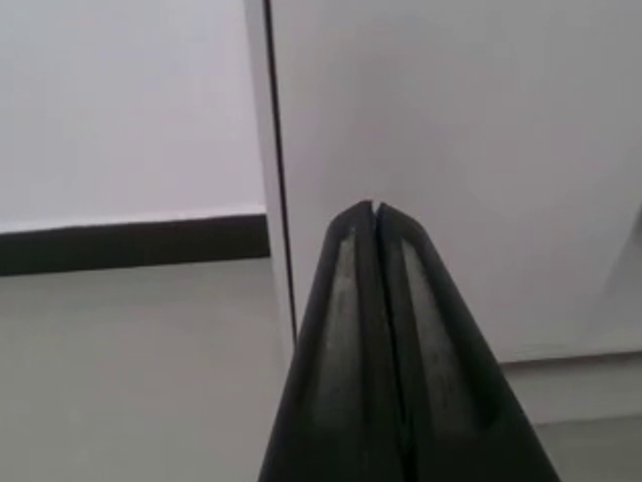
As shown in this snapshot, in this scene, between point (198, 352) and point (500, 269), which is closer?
point (500, 269)

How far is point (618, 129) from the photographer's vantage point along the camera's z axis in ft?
1.106

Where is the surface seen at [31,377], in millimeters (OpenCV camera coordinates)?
(-269, 126, 606)

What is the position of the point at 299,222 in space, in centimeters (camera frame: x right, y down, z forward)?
(-1.2, -1.0, 36.0)

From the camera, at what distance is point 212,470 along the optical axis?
553 mm

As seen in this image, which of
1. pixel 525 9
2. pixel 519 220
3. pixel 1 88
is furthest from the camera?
pixel 1 88

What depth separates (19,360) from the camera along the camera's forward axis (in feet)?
2.020

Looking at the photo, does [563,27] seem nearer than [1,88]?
Yes

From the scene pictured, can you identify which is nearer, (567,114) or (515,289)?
(567,114)

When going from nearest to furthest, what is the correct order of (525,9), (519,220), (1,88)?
(525,9) < (519,220) < (1,88)

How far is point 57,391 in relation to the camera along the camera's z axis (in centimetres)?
59.8

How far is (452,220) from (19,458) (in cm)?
43.1

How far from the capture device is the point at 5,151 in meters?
0.578

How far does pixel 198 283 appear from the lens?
26.13 inches

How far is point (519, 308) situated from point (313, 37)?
244mm

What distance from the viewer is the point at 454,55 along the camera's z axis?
0.297 meters

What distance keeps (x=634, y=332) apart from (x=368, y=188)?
0.279m

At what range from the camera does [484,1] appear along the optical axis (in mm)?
280

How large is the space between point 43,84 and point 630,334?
1.653 ft

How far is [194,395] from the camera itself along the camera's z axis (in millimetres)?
594

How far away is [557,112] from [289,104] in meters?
0.133

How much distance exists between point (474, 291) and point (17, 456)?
16.37 inches

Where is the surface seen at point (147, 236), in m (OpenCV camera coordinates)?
(-0.172, -0.004, 0.648)
